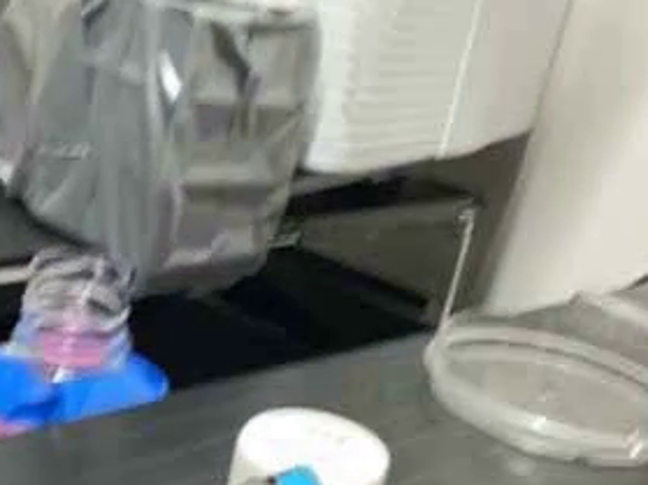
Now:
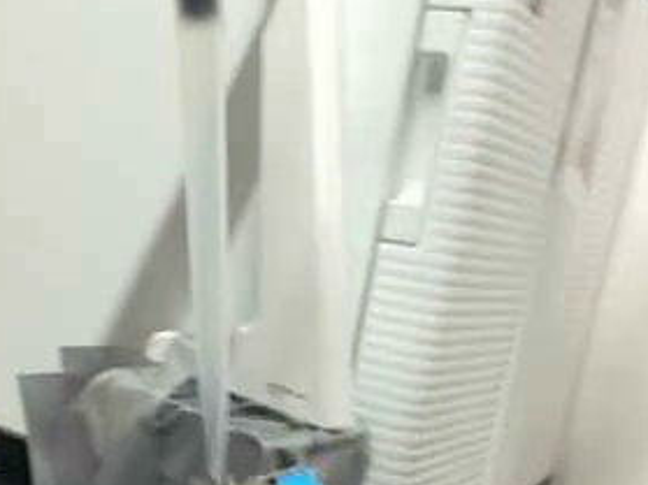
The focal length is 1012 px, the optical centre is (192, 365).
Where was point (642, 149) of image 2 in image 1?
out of view
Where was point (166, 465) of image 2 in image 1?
[95, 54]
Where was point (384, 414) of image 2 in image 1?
[338, 6]
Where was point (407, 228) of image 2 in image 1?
out of view
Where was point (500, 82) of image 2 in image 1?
out of view
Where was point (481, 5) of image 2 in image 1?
out of view
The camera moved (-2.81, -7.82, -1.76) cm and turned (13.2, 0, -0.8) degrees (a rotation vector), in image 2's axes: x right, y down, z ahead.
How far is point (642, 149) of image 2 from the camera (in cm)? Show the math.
Match in image 1: out of view, so can't triangulate
Depth ≈ 74.9 cm
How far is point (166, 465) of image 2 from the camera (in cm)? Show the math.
Match in image 1: (95, 54)
Lens distortion: small
Corrected for the turn = (95, 54) rotated by (-13.2, 0, 0.8) degrees = (102, 295)
Disparity in y = 295 − 465 = -170 px
Pixels from centre = 295 − 365 = -70 px
Depth = (focal length × move down − pixels from centre × move ahead) ÷ disparity = (1012 × (-7.82) − (-70) × (-1.76)) ÷ (-170) = (-7913.84 − 123.2) ÷ (-170) = -8037.04 ÷ (-170) = 47.3 cm
